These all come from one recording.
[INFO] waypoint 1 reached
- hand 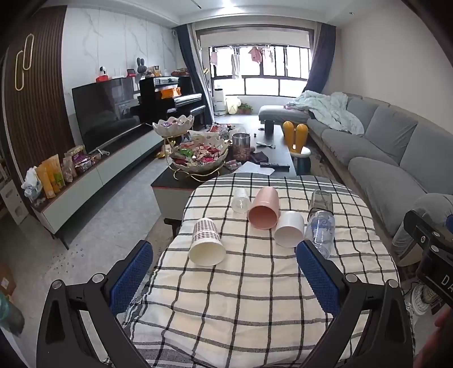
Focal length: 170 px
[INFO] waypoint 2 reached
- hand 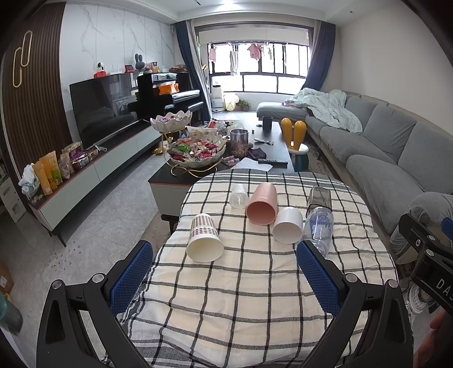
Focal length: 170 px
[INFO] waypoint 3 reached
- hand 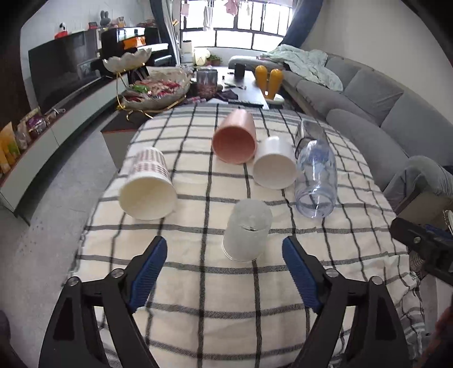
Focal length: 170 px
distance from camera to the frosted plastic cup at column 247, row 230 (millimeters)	152
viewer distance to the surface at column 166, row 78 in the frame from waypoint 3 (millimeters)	632
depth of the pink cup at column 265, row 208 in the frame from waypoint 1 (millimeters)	404
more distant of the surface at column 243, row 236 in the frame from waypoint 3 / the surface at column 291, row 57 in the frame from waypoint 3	surface at column 291, row 57 in the frame from waypoint 3
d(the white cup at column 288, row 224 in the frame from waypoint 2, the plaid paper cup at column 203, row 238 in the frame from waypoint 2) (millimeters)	173
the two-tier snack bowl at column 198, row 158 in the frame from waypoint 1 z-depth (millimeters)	777
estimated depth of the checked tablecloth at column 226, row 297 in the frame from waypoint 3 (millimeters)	162
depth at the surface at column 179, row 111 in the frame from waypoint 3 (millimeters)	427
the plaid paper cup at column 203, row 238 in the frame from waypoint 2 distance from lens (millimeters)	309
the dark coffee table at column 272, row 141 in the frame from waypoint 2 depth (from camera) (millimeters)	1157
